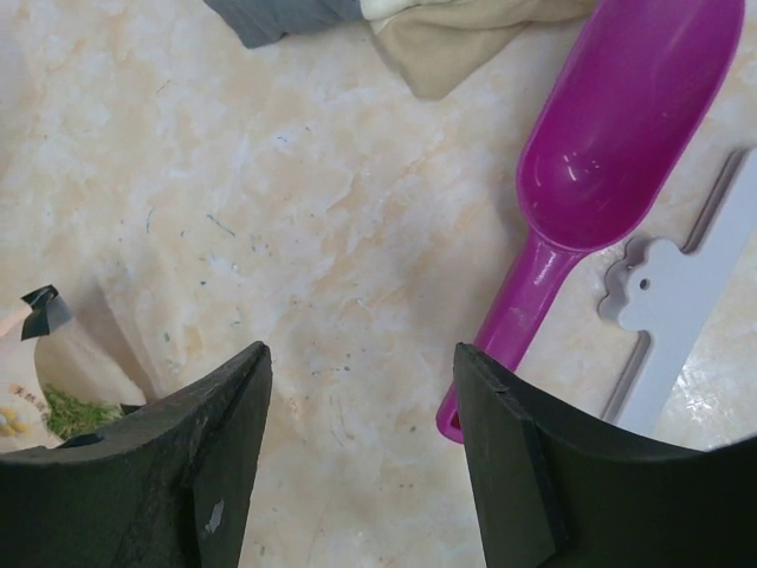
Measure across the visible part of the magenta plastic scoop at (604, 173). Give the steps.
Real span ≈ 5.6 cm
Opposite edges: (531, 135), (653, 199)
Span in pixels = √((653 - 531)² + (199 - 135)²) = 138 px
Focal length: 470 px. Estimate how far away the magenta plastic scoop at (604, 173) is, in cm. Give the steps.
Depth = focal length × real span / span in pixels = 470 × 5.6 / 138 = 19.1 cm
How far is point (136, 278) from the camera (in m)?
0.309
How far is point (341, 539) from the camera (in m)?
0.277
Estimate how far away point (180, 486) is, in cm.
7.5
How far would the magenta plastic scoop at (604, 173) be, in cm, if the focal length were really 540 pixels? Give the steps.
Depth = focal length × real span / span in pixels = 540 × 5.6 / 138 = 21.9 cm
